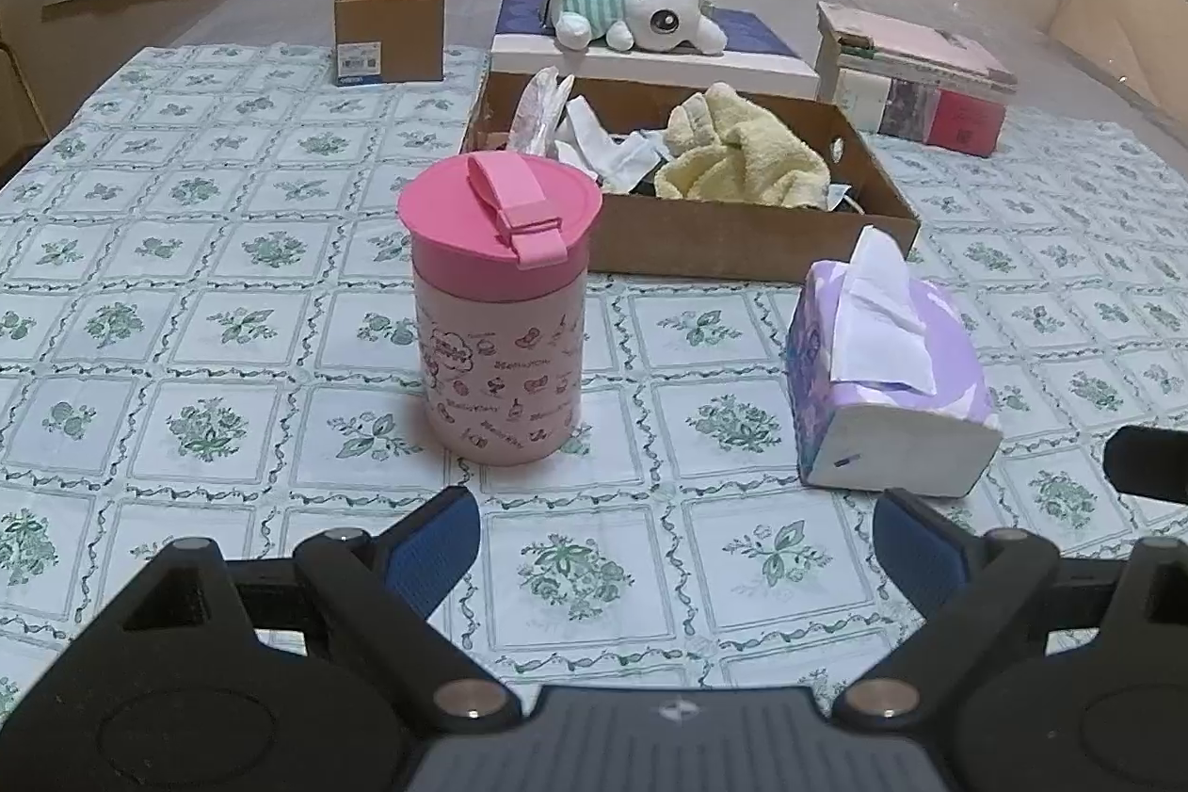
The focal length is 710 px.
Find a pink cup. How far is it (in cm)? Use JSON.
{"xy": [500, 310], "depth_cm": 29.3}
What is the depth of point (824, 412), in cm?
34.6
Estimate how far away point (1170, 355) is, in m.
0.534
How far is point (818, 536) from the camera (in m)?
0.345
